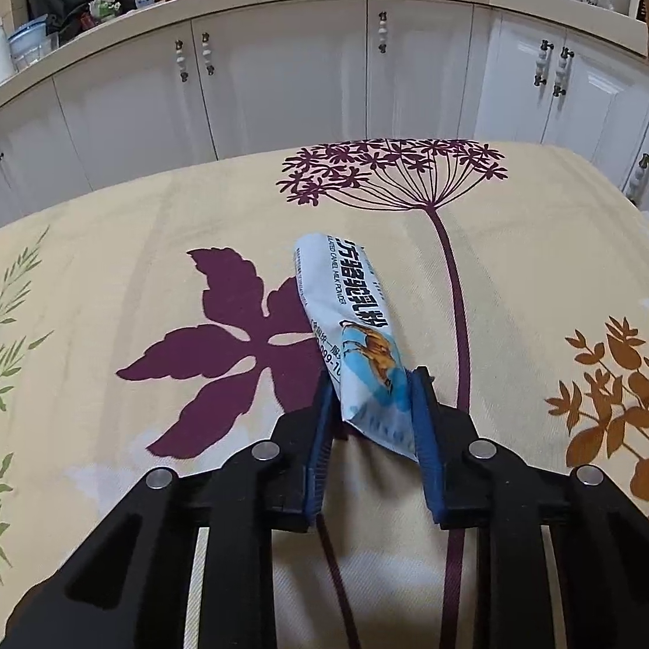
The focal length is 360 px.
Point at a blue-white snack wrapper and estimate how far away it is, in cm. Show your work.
Position in the image: (337, 283)
Endpoints: (324, 360), (393, 336)
Size in pixels = sqrt((393 - 324)**2 + (360 - 336)**2) = 73 px
True size ~ 2.4 cm
Depth = focal length * true size / size in pixels = 360 * 2.4 / 73 = 11.8 cm
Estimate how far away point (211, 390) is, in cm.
13.1
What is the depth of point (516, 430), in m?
0.121
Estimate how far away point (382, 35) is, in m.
0.742
